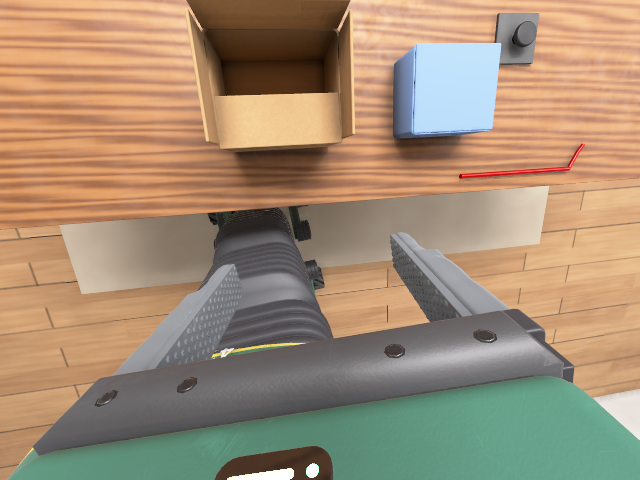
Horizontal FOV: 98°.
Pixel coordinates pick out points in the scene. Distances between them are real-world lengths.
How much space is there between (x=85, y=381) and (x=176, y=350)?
6.659ft

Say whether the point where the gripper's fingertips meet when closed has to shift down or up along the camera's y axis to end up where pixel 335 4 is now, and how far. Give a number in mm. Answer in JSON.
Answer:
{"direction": "up", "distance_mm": 342}

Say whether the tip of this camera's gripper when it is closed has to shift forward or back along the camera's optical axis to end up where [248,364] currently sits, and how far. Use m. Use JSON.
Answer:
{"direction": "back", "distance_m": 0.115}

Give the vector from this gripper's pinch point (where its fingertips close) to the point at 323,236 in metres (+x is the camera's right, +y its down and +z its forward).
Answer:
(0.023, -0.036, 1.323)

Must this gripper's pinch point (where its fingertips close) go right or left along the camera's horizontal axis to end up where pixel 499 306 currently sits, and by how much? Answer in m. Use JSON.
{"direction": "right", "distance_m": 0.061}

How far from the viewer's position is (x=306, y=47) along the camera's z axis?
51.7cm

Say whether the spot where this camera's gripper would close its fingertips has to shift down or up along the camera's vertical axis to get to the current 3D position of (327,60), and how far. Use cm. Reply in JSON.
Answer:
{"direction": "up", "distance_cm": 37.1}

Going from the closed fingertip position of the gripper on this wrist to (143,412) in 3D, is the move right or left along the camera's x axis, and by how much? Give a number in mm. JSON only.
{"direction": "left", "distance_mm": 36}

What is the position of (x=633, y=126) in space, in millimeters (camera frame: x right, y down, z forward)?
(835, -302, 740)

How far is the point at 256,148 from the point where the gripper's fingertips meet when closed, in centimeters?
39.7

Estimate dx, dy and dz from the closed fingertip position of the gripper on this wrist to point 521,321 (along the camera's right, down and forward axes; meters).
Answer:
(0.061, 0.006, -0.106)

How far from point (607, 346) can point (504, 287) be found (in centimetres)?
111.0

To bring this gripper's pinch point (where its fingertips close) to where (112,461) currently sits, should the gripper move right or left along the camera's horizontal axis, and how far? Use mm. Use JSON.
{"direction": "left", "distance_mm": 34}

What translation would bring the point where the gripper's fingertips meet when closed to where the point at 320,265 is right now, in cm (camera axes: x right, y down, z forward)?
(0.6, 12.5, 136.6)

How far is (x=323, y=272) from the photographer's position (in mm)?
1570

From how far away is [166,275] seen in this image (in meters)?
1.439

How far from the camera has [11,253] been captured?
51.53 inches

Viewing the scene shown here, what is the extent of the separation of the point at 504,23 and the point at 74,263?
186.8 cm

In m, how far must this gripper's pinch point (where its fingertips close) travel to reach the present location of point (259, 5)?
0.391

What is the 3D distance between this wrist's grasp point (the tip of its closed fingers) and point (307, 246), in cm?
132.6
